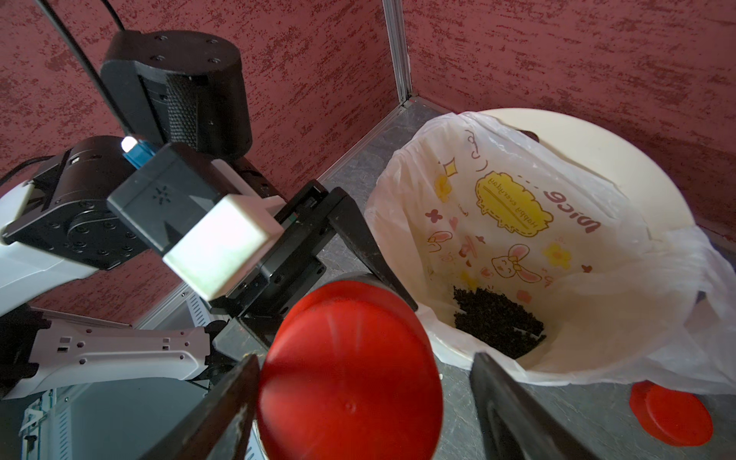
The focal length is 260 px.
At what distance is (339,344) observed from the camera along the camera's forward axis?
8.6 centimetres

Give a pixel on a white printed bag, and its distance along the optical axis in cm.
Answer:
(517, 222), 35.5 cm

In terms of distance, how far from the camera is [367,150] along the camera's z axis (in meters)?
0.758

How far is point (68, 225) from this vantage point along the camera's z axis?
165mm

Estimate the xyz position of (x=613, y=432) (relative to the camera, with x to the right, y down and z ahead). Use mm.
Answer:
(353, 274, 364)

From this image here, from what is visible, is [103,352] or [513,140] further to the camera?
[103,352]

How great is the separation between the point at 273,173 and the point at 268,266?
601 millimetres

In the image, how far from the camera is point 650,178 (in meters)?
0.230

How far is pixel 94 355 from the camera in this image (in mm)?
311

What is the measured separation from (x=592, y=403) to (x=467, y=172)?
14.79 inches

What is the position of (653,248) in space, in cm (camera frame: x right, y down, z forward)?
(24.8, 1.9, 22.1)

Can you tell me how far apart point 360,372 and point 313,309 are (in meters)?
0.025

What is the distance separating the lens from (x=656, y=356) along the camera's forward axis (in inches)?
6.97

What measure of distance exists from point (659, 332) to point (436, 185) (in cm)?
21.8

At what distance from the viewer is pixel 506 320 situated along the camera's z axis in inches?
16.49

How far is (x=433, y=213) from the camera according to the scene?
34.0cm

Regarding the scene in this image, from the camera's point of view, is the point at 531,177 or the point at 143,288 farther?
the point at 143,288

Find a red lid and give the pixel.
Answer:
(673, 413)

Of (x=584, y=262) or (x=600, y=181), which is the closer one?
(x=600, y=181)
